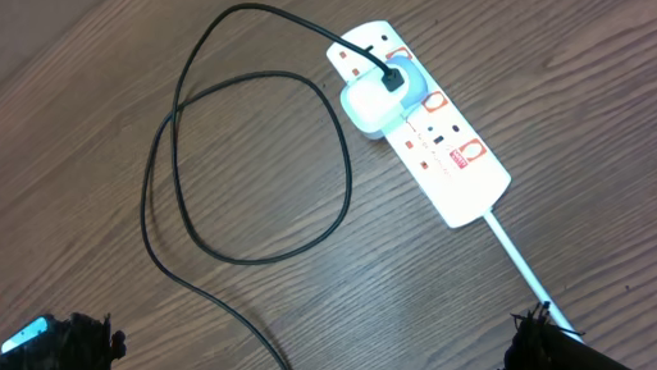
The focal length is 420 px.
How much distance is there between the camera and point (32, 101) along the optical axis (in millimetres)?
517

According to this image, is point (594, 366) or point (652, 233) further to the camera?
point (652, 233)

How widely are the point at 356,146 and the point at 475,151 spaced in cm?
10.9

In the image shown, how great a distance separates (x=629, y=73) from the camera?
356mm

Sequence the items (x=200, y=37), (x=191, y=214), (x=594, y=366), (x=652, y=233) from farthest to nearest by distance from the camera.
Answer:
(x=200, y=37) > (x=191, y=214) > (x=652, y=233) > (x=594, y=366)

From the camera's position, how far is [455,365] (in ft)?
1.164

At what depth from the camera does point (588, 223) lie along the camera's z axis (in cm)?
34.6

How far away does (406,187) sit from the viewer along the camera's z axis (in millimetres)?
387

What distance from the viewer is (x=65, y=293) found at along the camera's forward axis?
0.461 m

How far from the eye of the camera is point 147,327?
0.430m

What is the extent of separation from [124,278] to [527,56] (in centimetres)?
46.1

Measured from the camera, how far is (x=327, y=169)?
1.340ft

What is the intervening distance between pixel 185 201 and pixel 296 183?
0.127 m

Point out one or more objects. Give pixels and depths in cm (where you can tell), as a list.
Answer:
- cable (182, 199)
- socket (451, 150): 35.7 cm
- white adapter (370, 99): 34.8 cm

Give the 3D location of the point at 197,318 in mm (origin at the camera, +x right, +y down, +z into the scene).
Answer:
(-133, 136, 418)

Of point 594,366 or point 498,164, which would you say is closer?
point 594,366

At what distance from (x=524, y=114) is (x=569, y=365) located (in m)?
0.335

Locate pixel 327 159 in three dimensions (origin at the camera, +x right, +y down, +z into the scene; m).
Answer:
(-0.002, -0.025, 0.410)
